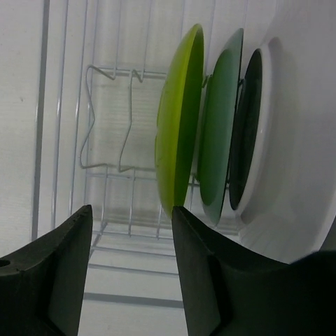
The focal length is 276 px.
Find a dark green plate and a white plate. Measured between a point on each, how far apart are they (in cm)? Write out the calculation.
Dark green plate: at (219, 133), depth ≈ 15.5 cm
White plate: at (299, 141), depth ≈ 12.2 cm
Difference in the image plane ≈ 2.7 cm
Depth difference = 15.5 - 12.2 = 3.3 cm
Total distance = √(difference in the image plane² + depth difference²) = √(2.7² + 3.3²) = 4.3 cm
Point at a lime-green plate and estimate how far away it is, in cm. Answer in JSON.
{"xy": [179, 126], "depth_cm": 15.0}
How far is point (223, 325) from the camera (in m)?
0.067
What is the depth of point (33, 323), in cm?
6.4
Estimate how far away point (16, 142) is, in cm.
30.0
